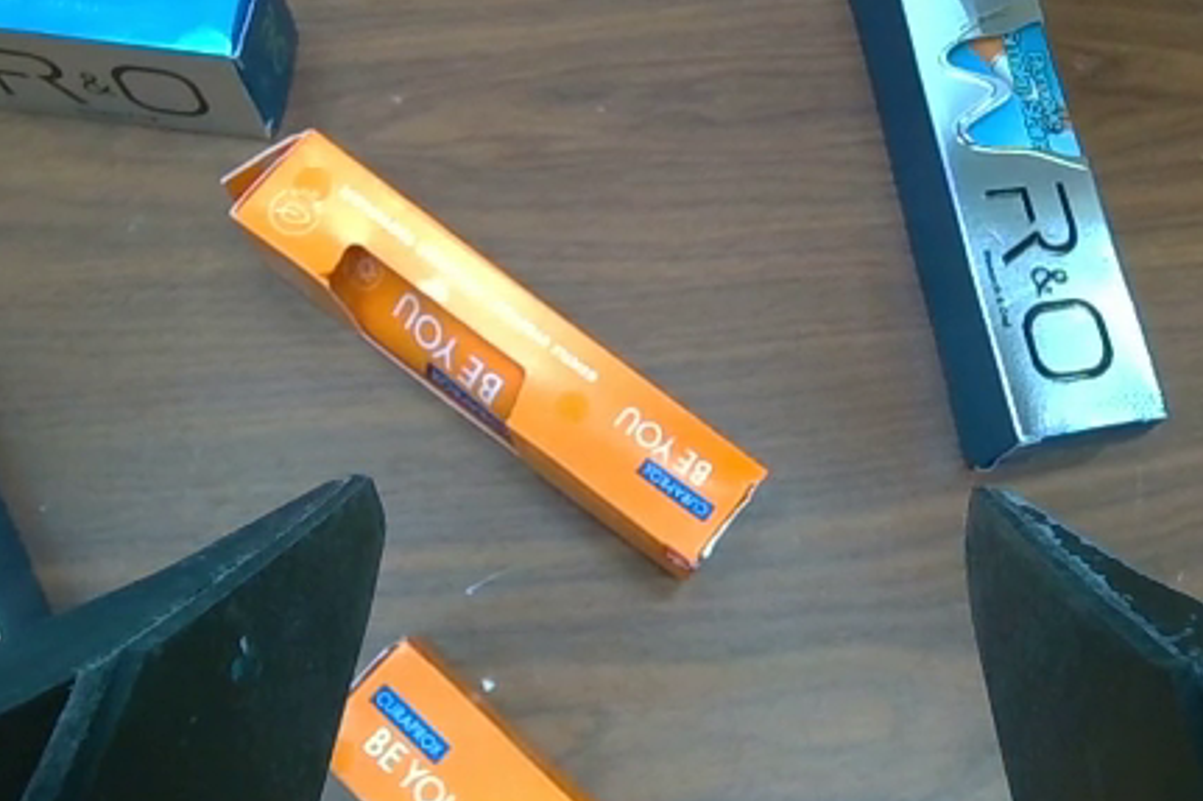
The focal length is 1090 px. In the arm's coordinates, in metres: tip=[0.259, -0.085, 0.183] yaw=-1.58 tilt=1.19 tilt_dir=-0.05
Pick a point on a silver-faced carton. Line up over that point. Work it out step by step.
Silver-faced carton: at (1006, 185)
Going straight down, the gripper lands at: (622, 622)
Gap right in the picture ≈ 0.108 m
Gap up in the picture ≈ 0.123 m
Picture right, in the arm's axes = (cos(yaw), sin(yaw)) = (cos(-1.58), sin(-1.58)) = (-0.009, -1.000)
Picture up, in the arm's axes = (-sin(yaw), cos(yaw)) = (1.000, -0.009)
Move = gap right × picture right + gap up × picture up = 0.108 × (-0.009, -1.000) + 0.123 × (1.000, -0.009) = (0.122, -0.109) m
Target = tip + move = (0.259, -0.085) + (0.122, -0.109) = (0.381, -0.194) m
Distance to move = √(0.122² + (-0.109)²) = 0.164 m
Lined up before the move (within 0.02 m)? 0.164 ≥ 0.02, so no
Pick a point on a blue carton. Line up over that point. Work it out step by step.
Blue carton: at (40, 29)
Going straight down, the gripper lands at: (622, 622)
Gap right in the picture ≈ -0.162 m
Gap up in the picture ≈ 0.148 m
Picture right, in the arm's axes = (cos(yaw), sin(yaw)) = (cos(-1.58), sin(-1.58)) = (-0.009, -1.000)
Picture up, in the arm's axes = (-sin(yaw), cos(yaw)) = (1.000, -0.009)
Move = gap right × picture right + gap up × picture up = -0.162 × (-0.009, -1.000) + 0.148 × (1.000, -0.009) = (0.149, 0.161) m
Target = tip + move = (0.259, -0.085) + (0.149, 0.161) = (0.408, 0.076) m
Distance to move = √(0.149² + 0.161²) = 0.219 m
Lined up before the move (within 0.02 m)? 0.219 ≥ 0.02, so no
